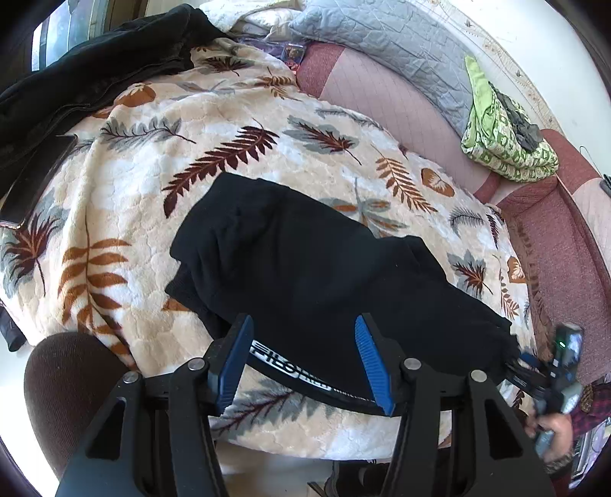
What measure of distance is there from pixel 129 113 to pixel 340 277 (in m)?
0.376

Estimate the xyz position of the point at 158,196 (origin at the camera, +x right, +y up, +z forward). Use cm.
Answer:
(-14.8, 6.1, 20.0)

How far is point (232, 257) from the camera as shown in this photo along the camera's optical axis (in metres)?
0.176

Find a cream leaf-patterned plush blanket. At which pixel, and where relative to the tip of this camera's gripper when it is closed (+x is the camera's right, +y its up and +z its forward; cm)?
(125, 199), offset (-17.9, 9.2, 5.0)

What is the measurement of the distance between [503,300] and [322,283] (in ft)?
1.619

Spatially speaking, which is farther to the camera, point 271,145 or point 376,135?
point 376,135

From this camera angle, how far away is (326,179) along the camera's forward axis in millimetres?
329

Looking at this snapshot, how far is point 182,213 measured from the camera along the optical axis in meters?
0.206

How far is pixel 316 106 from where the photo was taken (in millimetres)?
480

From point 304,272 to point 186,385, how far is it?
142 millimetres

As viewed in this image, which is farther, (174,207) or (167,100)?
(167,100)

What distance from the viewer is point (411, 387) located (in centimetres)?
6.3

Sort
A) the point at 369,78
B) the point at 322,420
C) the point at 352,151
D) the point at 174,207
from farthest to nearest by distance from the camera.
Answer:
the point at 369,78
the point at 352,151
the point at 174,207
the point at 322,420

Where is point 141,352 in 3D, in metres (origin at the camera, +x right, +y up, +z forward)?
(-0.127, -0.075, 0.139)

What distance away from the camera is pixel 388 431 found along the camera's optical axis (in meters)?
0.181

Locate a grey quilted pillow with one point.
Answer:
(386, 38)

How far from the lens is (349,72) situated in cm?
49.3

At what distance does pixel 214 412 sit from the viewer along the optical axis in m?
0.060

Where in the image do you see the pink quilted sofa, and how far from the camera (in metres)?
[386,95], 0.517 metres

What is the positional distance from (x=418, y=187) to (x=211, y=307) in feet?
1.495
